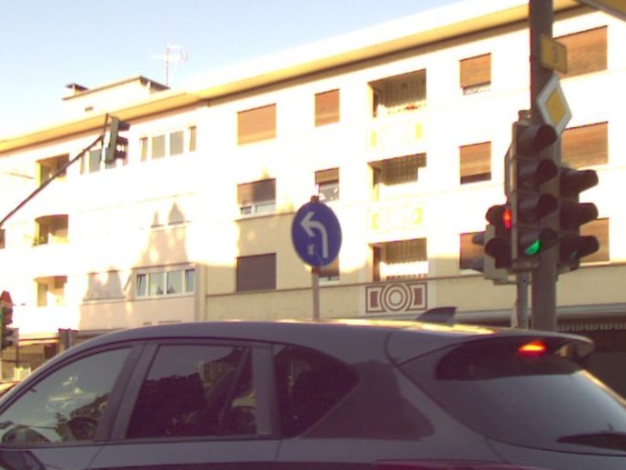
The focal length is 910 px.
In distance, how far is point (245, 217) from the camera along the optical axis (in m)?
34.9

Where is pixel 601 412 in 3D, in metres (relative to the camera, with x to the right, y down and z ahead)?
(0.92, 0.56, 3.01)

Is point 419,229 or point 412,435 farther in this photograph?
point 419,229

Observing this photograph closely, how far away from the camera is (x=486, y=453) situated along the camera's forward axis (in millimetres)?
2610

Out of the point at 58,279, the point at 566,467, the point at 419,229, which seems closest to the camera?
the point at 566,467

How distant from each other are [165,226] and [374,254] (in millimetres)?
9839

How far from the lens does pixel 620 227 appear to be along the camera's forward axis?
27.3m

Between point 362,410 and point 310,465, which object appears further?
point 310,465

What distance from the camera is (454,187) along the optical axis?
99.5ft

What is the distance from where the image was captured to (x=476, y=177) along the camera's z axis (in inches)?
1181

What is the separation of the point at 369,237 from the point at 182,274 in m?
8.43

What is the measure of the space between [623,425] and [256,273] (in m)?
31.3

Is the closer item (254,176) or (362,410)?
(362,410)

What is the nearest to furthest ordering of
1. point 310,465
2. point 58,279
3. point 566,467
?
point 566,467
point 310,465
point 58,279

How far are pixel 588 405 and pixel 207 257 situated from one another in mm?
32832

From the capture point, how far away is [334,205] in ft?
117

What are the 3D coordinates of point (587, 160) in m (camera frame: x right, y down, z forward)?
(7.95, -2.04, 28.24)

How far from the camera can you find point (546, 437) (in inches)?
109

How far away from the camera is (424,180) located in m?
31.1

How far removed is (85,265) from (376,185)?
13.9m

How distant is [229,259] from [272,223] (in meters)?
2.22

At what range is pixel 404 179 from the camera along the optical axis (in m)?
32.9

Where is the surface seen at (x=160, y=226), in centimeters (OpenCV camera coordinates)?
(-630, -32, 3712)
